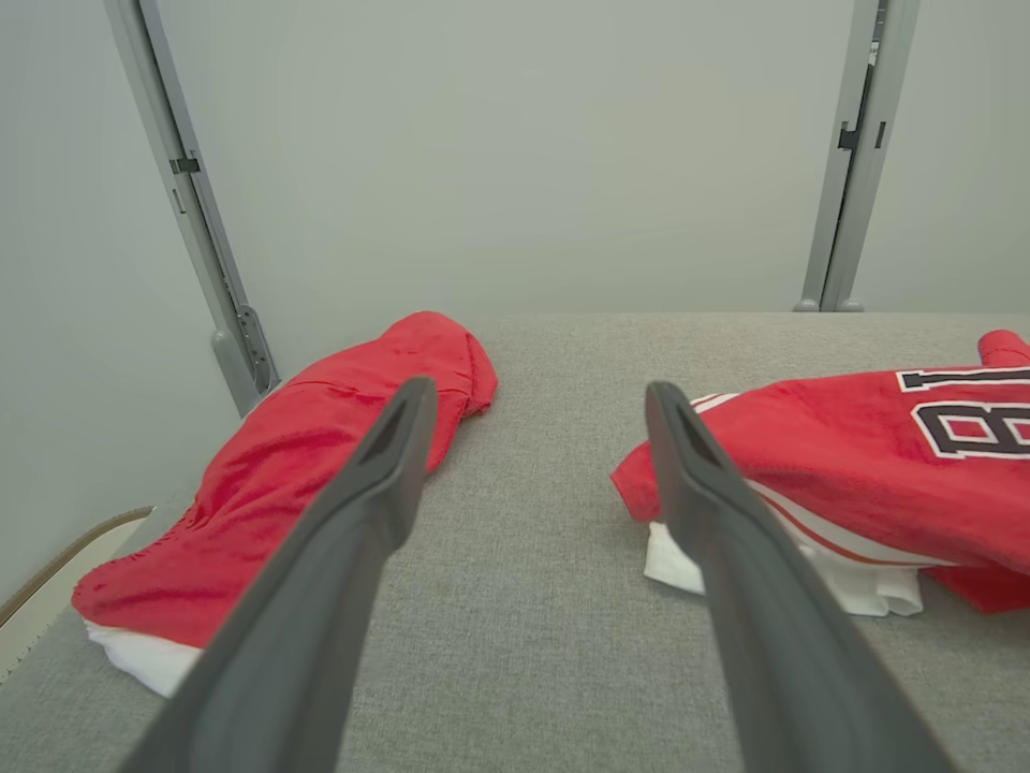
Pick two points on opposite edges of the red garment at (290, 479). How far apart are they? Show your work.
Real size ≈ 25.5 cm
Endpoints: (101, 624), (475, 338)
Apparent size = sqrt((475 - 101)^2 + (624 - 338)^2) = 471 px
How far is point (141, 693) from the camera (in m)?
0.214
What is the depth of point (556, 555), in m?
0.254
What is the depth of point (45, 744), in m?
0.201
